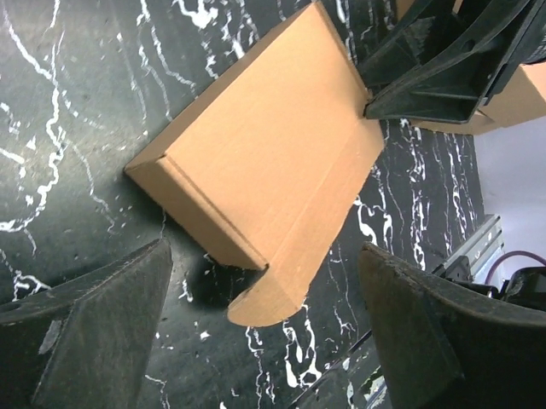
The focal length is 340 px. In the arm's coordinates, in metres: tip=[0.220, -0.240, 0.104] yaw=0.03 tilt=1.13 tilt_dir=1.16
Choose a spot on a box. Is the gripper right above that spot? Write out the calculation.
Box: at (260, 168)
Spot straight below the gripper: (169, 244)
Offset right in the picture ~ 0.030 m
Offset up in the picture ~ 0.046 m
Picture right, in the arm's axes = (cos(yaw), sin(yaw)) = (cos(0.03), sin(0.03)) = (1.000, 0.030)
Picture up, in the arm's axes = (-sin(yaw), cos(yaw)) = (-0.030, 1.000)
Move = offset right * picture right + offset up * picture up = 0.030 * (1.000, 0.030) + 0.046 * (-0.030, 1.000) = (0.029, 0.047) m
New position = tip + move = (0.220, -0.240) + (0.029, 0.047) = (0.249, -0.193) m
Length of the move = sqrt(0.029**2 + 0.047**2) = 0.055 m
Lined up (within 0.02 m)? 0.055 >= 0.02, so no
